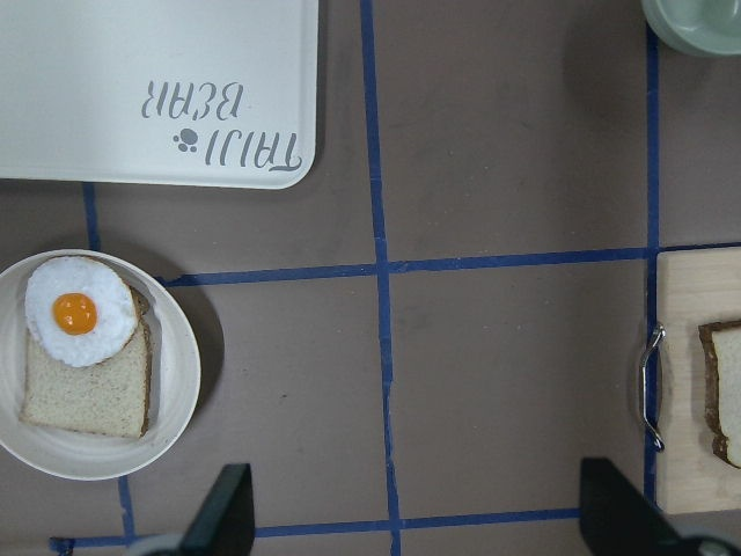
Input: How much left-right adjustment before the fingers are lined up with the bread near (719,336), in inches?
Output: Right 11.0 in
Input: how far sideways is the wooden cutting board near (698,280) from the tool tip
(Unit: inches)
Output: Right 10.4 in
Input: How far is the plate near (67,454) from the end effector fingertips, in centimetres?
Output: Roughly 42.9 cm
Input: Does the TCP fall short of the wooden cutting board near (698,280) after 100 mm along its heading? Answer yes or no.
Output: Yes
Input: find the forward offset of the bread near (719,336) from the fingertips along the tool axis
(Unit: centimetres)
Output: Roughly 29.1 cm
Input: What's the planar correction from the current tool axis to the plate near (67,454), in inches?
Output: Left 11.0 in and down 5.2 in
